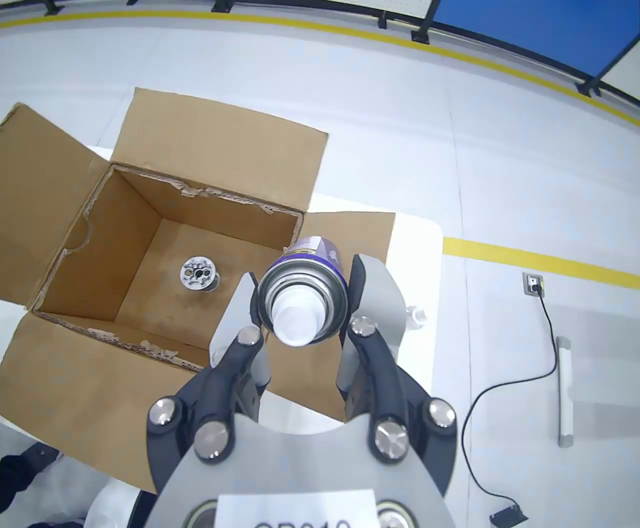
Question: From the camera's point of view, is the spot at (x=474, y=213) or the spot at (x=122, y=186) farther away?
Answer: the spot at (x=474, y=213)

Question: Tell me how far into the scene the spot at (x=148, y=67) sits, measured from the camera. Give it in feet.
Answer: approx. 4.8 ft

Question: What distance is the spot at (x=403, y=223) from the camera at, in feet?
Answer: approx. 1.7 ft

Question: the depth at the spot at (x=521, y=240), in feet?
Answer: approx. 4.0 ft

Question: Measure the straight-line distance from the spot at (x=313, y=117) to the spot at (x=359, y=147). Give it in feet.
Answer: approx. 1.1 ft

